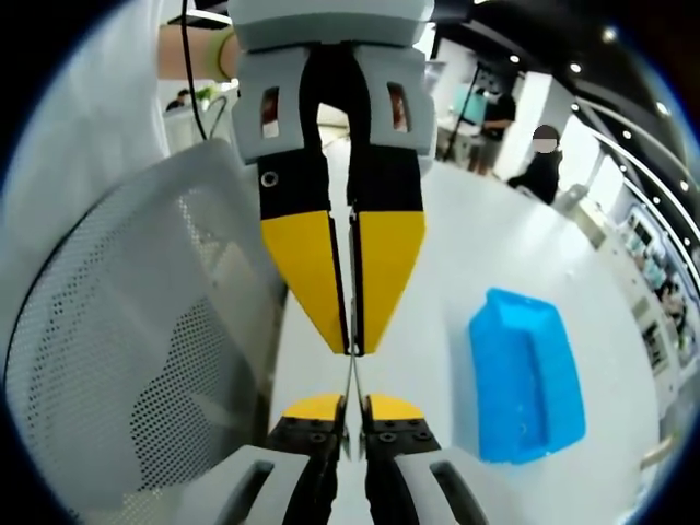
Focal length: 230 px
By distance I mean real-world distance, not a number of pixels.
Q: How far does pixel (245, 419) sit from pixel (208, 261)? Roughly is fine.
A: Around 6 inches, point to point.
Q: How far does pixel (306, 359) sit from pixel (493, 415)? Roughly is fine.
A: Around 7 inches, point to point.
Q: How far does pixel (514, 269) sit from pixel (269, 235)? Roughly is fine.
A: Around 16 inches, point to point.
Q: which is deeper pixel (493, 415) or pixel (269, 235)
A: My answer is pixel (493, 415).
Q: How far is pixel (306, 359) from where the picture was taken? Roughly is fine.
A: Around 7 inches.
